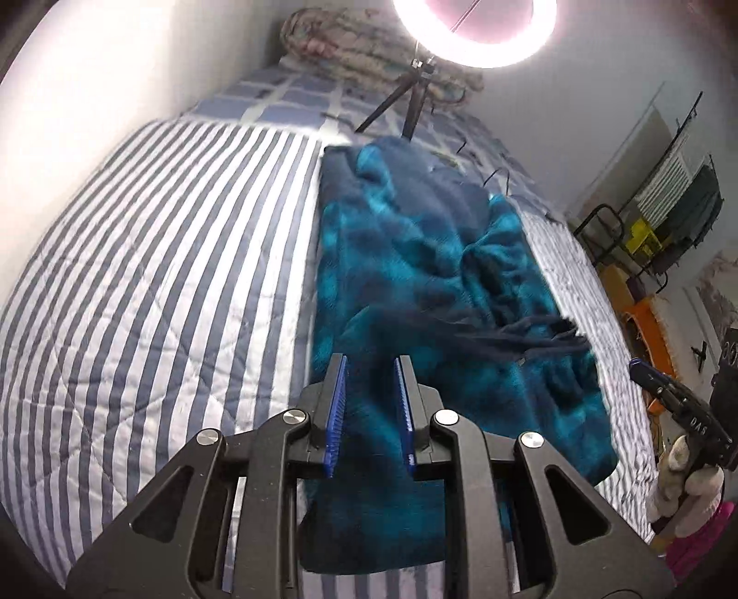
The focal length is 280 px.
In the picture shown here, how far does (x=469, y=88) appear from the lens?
0.85 m

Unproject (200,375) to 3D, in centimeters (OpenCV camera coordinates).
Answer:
(-11.7, 5.7, 16.7)

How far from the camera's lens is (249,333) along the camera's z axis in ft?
0.65

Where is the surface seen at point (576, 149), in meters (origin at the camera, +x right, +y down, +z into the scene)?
(1.522, -1.057, 1.480)

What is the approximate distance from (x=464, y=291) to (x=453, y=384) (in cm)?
9.8

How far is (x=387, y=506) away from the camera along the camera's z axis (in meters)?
0.14

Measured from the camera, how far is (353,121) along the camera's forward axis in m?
0.54

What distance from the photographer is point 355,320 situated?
19.4cm

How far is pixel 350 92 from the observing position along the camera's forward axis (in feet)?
2.35

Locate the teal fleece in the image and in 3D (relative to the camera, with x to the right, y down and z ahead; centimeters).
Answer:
(415, 277), at (4.1, -1.4, 24.8)

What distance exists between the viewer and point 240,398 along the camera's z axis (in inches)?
6.69

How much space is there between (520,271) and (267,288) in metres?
0.28

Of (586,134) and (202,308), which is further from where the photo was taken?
(586,134)

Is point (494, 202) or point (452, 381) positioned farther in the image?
point (494, 202)

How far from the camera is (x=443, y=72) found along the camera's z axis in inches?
30.85

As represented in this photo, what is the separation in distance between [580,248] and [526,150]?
1.38 m

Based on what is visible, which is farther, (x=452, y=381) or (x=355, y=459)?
(x=452, y=381)

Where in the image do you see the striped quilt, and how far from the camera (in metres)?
[152, 295], 0.182 metres

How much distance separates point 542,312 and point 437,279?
0.14 meters
